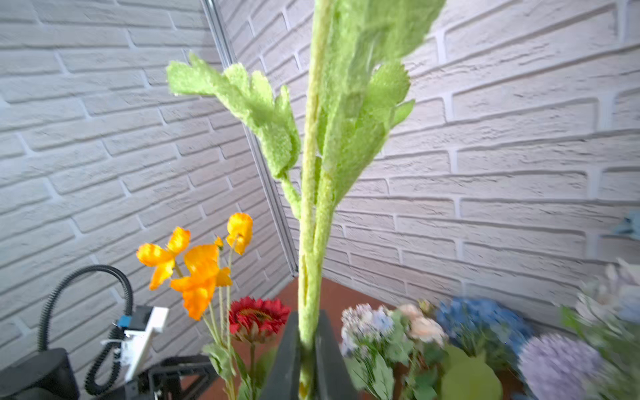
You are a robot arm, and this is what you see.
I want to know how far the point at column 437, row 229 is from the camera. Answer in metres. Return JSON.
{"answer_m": 0.47}
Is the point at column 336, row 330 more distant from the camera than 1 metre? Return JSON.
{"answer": false}
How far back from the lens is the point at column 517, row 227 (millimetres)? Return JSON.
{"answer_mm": 378}
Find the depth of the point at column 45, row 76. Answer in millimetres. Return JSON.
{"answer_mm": 501}
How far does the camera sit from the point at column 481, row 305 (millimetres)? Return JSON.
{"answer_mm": 448}
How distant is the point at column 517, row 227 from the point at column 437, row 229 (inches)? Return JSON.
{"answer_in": 5}
